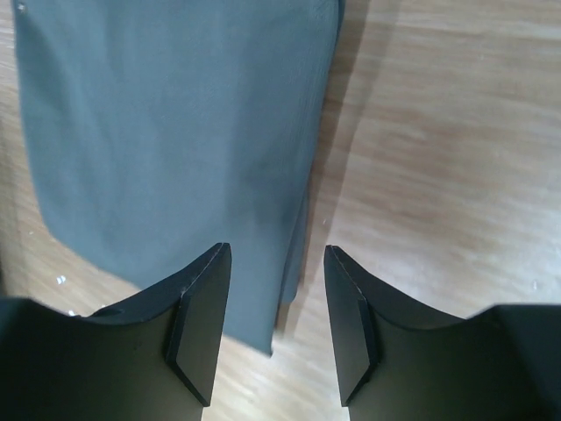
Operator: i need the depth for pixel (424, 145)
Round it.
Robot: 15 centimetres
Operator: Which object has the greater depth, pixel (173, 98) or pixel (261, 58)?
Robot: pixel (173, 98)
Operator: How far would I have to move to get from pixel (173, 98) to pixel (165, 248) in a straight line? Round it.
Robot: 9 centimetres
Operator: Given 10 centimetres, is pixel (309, 145) nearer the camera than that? Yes or no?
Robot: no
